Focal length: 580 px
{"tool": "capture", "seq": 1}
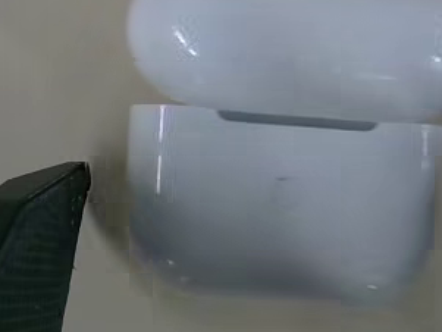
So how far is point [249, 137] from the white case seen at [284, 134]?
Estimated: 5mm.

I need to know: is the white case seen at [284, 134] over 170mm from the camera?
Nope

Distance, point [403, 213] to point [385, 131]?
Close to 13mm.

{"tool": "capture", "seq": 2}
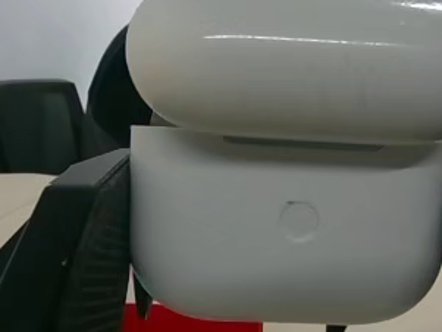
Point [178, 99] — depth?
It's 81mm away.

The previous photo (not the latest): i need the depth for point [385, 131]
About 84mm.

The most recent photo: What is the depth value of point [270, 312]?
That's 92mm.

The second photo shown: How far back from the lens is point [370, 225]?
It's about 88mm away.

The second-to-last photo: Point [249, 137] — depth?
85mm.

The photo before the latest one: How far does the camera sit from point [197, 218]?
The depth is 87mm.

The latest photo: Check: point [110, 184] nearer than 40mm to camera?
Nope

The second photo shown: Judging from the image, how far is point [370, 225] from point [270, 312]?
Around 21mm, point to point.

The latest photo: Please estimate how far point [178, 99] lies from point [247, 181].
I get 17mm.

